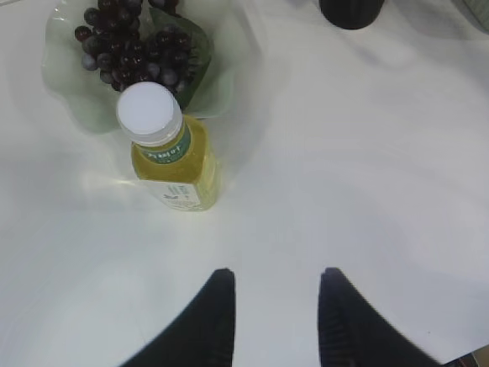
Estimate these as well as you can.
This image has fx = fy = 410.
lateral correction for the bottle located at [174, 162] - left
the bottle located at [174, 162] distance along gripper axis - 207 mm
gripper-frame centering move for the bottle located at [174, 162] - left 78 mm and down 24 mm
